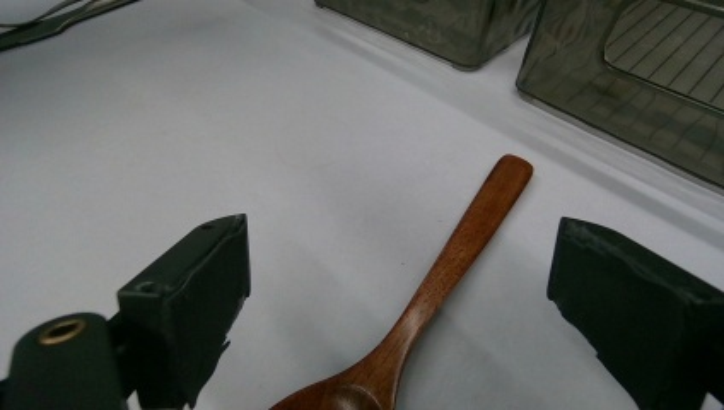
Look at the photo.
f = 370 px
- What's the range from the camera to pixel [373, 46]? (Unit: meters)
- 0.24m
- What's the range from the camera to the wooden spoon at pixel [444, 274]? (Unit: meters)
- 0.13m
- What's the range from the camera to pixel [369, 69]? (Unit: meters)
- 0.23m
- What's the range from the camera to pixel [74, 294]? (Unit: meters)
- 0.14m
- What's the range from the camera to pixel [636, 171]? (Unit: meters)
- 0.16m
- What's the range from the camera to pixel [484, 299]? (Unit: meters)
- 0.13m
